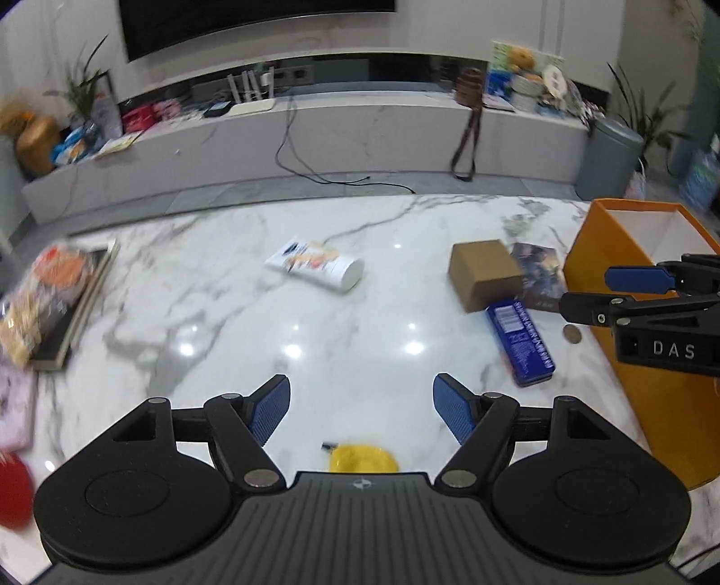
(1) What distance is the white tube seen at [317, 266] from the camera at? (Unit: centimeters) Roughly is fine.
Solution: 35 cm
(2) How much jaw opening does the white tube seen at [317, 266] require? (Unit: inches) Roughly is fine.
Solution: 2 in
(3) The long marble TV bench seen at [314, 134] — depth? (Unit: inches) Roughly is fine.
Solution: 47 in
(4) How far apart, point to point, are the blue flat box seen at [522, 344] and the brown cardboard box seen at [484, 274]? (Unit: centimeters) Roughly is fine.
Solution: 7 cm
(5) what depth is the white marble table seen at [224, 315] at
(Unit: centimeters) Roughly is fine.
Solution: 33 cm
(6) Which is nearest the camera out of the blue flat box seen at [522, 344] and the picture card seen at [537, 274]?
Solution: the blue flat box
